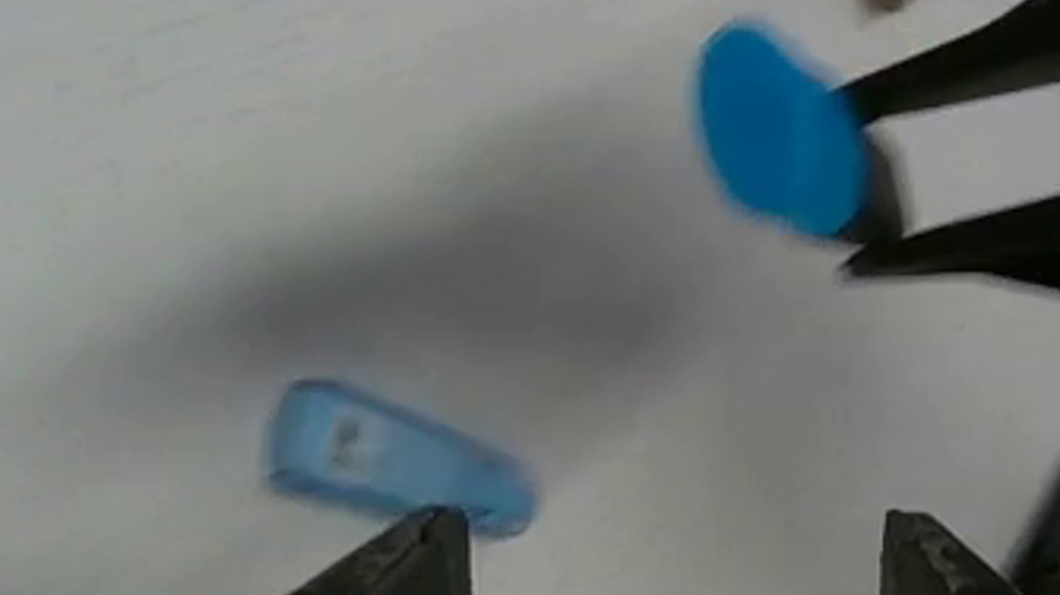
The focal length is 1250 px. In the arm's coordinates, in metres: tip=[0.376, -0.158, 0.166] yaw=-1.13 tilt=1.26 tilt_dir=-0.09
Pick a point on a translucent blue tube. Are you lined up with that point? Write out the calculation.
Translucent blue tube: at (362, 450)
Where the gripper would land if lowered straight down: (4, 516)
Offset right in the picture ~ 0.075 m
Offset up in the picture ~ 0.014 m
Picture right, in the arm's axes = (cos(yaw), sin(yaw)) = (cos(-1.13), sin(-1.13)) = (0.427, -0.904)
Picture up, in the arm's axes = (-sin(yaw), cos(yaw)) = (0.904, 0.427)
Move = offset right * picture right + offset up * picture up = 0.075 * (0.427, -0.904) + 0.014 * (0.904, 0.427) = (0.045, -0.062) m
Goal = tip + move = (0.376, -0.158) + (0.045, -0.062) = (0.421, -0.220) m
Length of the move = sqrt(0.045**2 + (-0.062)**2) = 0.077 m
Lined up (within 0.02 m)? 0.077 >= 0.02, so no
